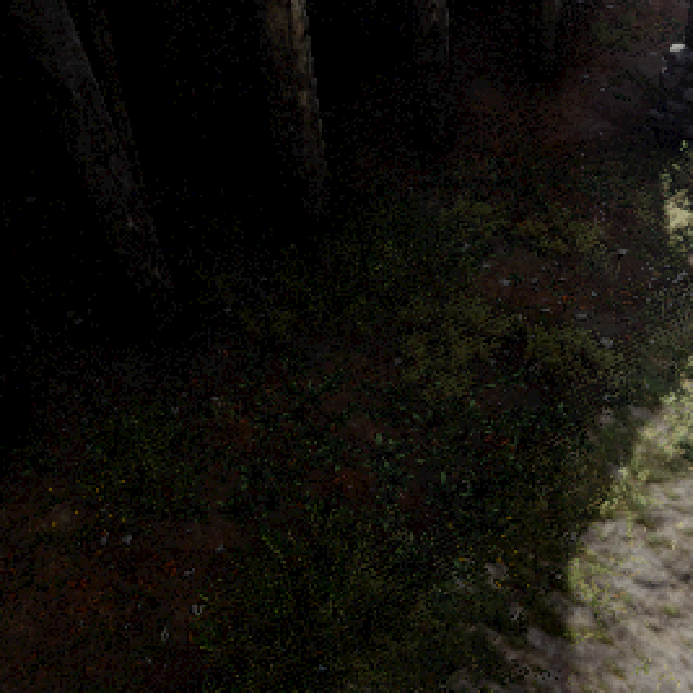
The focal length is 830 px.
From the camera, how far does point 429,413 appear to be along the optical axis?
26.8 ft

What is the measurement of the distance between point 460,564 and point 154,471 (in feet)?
8.39

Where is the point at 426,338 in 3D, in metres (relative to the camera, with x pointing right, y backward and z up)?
(0.72, -8.67, 0.15)

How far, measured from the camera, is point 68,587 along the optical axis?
6.90 meters

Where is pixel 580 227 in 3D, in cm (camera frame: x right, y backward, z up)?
(261, -1024, 148)

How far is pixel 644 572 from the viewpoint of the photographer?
6997mm

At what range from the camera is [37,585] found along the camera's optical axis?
6810 millimetres

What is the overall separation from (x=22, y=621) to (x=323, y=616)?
237 centimetres

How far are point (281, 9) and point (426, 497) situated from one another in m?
4.91

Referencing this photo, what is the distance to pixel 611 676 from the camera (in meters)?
6.46

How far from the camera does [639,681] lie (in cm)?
645

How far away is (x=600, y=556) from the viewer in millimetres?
7102

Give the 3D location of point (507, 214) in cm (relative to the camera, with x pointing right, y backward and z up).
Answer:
(185, -1046, 168)

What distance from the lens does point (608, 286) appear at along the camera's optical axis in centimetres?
946

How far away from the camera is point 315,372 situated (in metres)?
8.59

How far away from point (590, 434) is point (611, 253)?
103 inches
